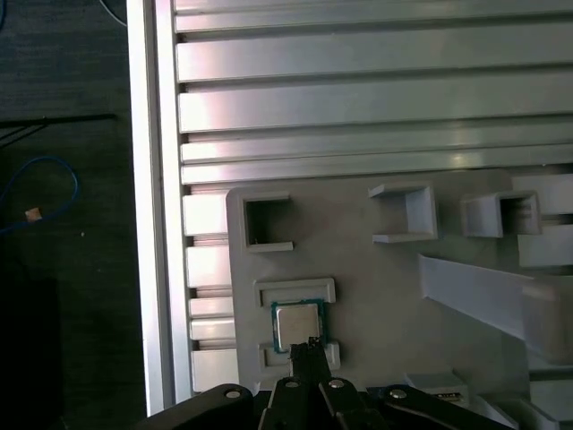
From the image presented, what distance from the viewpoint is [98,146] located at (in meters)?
1.136

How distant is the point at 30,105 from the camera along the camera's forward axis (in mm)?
1140

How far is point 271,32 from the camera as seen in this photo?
0.908 feet

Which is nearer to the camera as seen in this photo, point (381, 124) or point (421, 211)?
point (421, 211)

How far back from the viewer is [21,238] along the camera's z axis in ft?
3.685

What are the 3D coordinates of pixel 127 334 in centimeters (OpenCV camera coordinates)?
(-50.2, 36.3, 110.8)

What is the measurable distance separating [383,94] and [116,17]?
121.5cm

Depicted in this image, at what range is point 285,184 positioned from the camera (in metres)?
0.268

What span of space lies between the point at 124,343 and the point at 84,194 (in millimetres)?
491

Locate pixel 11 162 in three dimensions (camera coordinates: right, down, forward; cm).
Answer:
(-89.4, -18.4, 113.5)

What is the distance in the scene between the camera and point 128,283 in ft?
3.654

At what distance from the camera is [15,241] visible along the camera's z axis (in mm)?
1122

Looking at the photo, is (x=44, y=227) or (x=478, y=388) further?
(x=44, y=227)

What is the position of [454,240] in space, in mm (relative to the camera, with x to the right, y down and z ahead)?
(127, 16, 267)

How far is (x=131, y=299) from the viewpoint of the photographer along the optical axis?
111.2 cm

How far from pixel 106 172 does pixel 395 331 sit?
111.6cm

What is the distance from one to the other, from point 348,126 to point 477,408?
0.766ft

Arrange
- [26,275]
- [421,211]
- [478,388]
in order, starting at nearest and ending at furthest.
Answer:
[421,211] → [478,388] → [26,275]

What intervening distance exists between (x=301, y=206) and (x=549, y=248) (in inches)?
7.73

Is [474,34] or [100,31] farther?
[100,31]

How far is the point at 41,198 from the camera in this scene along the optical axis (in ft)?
3.709

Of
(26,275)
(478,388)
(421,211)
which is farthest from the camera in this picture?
(26,275)

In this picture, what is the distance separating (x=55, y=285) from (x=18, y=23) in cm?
86.2
